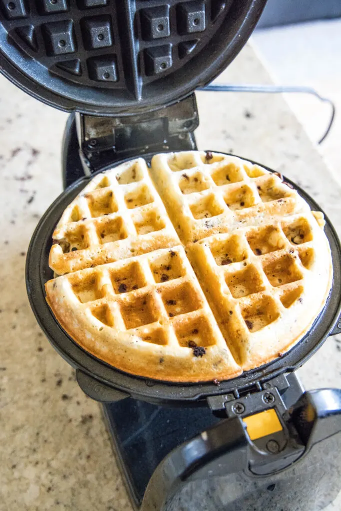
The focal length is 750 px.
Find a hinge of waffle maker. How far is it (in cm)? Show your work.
Location: (136, 134)
Endpoints: (79, 146), (197, 120)
Apparent span = sqrt((197 - 79)**2 + (146 - 120)**2) = 121 px
True span ~ 9.2 cm
Depth = focal length * true span / apparent span = 750 * 9.2 / 121 = 57.0 cm
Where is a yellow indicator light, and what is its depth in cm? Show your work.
Location: (262, 424)
Endpoints: (246, 428), (279, 419)
Apparent span = sqrt((279 - 246)**2 + (428 - 419)**2) = 34 px
True span ~ 2.0 cm
Depth = focal length * true span / apparent span = 750 * 2.0 / 34 = 44.1 cm
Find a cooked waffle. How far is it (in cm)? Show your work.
Location: (158, 274)
Endpoints: (56, 272), (330, 262)
Apparent span = sqrt((330 - 56)**2 + (272 - 262)**2) = 274 px
True span ~ 18.2 cm
Depth = focal length * true span / apparent span = 750 * 18.2 / 274 = 49.8 cm
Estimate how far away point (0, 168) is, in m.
0.752
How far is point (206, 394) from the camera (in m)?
0.452
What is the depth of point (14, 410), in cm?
57.6
